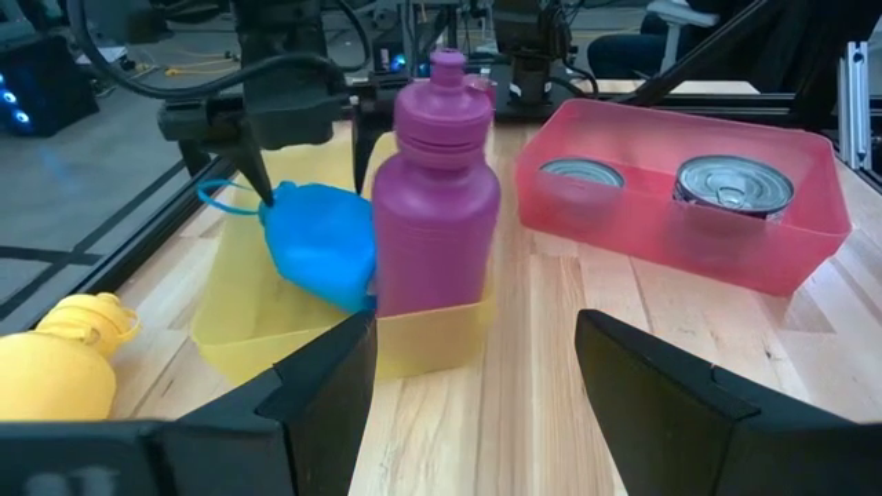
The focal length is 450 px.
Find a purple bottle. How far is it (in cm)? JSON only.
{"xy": [436, 183], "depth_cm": 23.6}
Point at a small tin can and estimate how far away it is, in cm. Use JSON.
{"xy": [731, 183], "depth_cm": 36.6}
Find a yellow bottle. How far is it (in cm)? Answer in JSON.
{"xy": [57, 372], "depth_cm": 25.6}
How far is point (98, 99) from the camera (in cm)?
332.7
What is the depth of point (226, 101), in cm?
30.9
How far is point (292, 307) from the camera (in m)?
0.368
